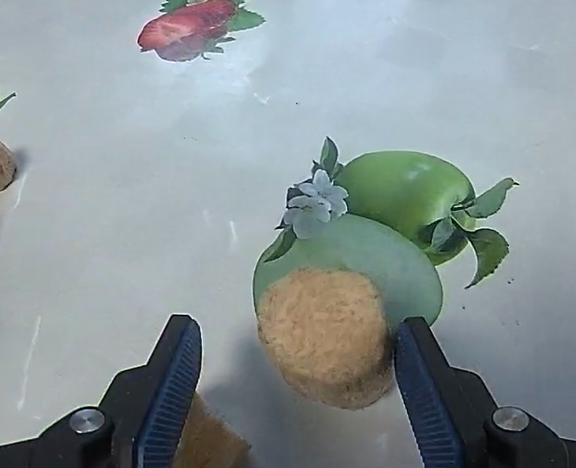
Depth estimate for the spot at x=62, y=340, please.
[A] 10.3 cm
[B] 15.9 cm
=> [B] 15.9 cm
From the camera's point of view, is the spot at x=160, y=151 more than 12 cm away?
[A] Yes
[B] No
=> [A] Yes
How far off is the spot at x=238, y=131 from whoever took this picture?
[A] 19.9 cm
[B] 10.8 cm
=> [A] 19.9 cm
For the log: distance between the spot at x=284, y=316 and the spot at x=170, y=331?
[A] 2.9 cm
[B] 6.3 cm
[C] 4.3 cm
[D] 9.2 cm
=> [A] 2.9 cm
